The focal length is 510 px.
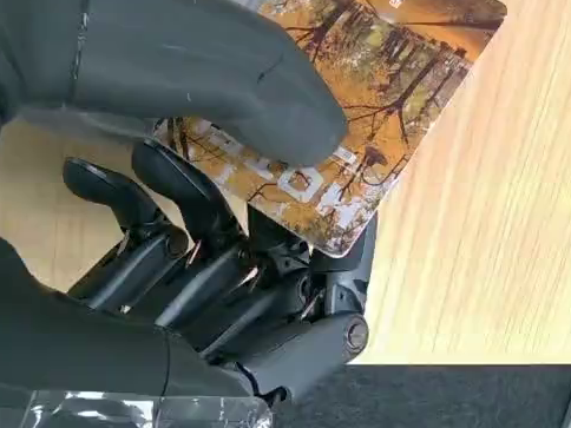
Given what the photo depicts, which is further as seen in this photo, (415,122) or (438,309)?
(438,309)

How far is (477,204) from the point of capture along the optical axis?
0.23 metres

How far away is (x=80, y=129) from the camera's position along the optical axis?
0.629 feet

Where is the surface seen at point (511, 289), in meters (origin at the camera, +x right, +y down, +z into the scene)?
(0.113, 0.038, 0.247)

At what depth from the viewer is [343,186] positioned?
0.465 ft

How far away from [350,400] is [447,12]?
3.230ft

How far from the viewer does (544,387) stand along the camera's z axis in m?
1.20

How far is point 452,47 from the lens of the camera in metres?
0.15

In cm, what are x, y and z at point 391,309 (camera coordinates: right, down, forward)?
(4.9, 4.4, 23.0)

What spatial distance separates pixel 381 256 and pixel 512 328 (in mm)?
92

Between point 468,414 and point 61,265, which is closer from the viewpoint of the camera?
point 61,265

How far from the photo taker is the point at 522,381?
3.830ft

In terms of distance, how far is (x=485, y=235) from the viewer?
0.23 m

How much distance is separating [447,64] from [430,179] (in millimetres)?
78

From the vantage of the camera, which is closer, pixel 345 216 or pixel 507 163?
pixel 345 216

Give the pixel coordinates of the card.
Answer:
(353,91)

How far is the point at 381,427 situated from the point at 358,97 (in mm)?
1063

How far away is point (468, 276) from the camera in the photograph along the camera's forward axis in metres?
0.24
